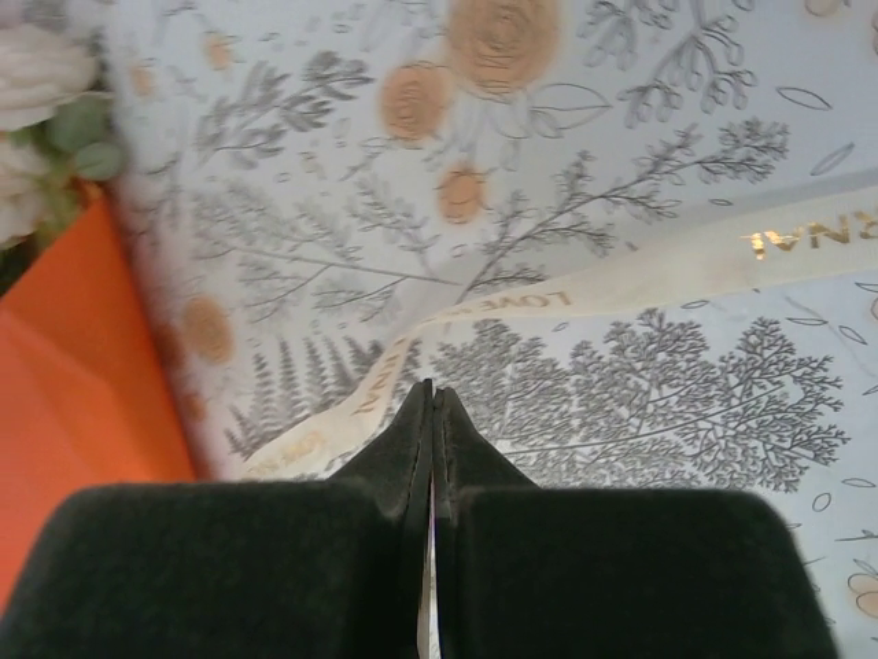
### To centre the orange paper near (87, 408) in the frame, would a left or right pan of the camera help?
left

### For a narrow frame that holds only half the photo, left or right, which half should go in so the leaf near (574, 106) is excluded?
left

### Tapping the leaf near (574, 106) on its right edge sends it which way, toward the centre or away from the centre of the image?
toward the centre

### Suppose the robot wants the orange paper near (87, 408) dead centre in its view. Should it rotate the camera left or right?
left

